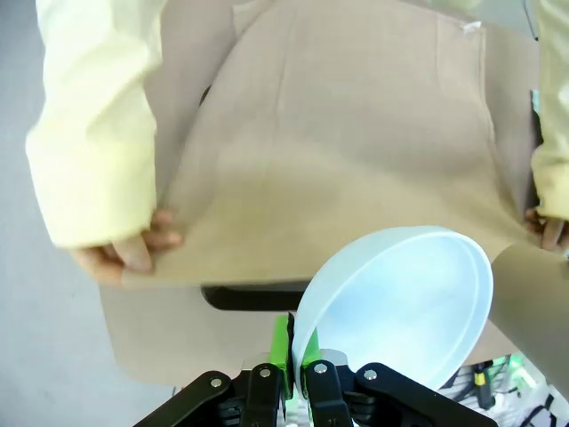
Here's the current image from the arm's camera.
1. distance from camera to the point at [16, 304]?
The point at [16, 304] sits about 132.5 cm away.
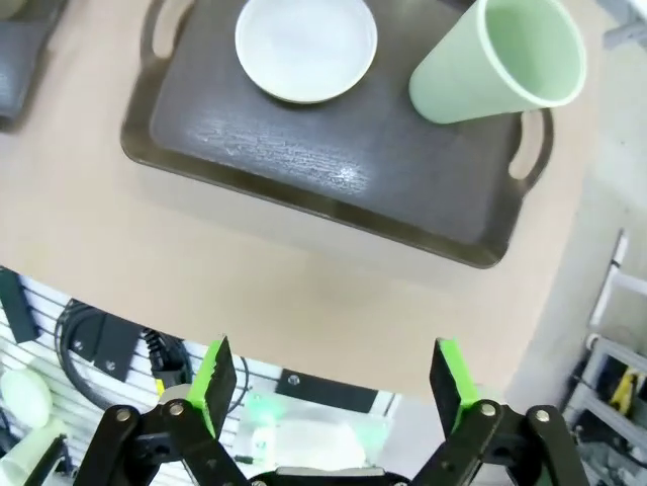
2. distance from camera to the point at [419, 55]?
The point at [419, 55] sits about 31.9 cm away.
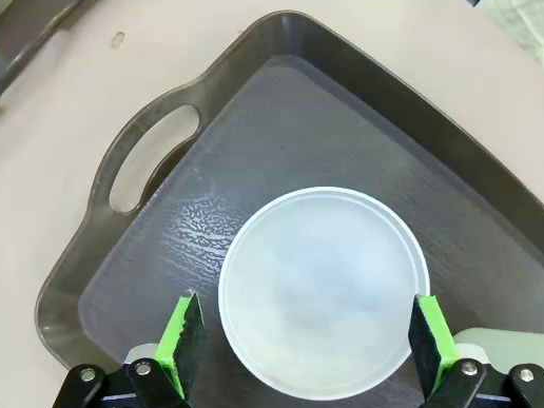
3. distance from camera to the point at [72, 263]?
The point at [72, 263] sits about 22.0 cm away.
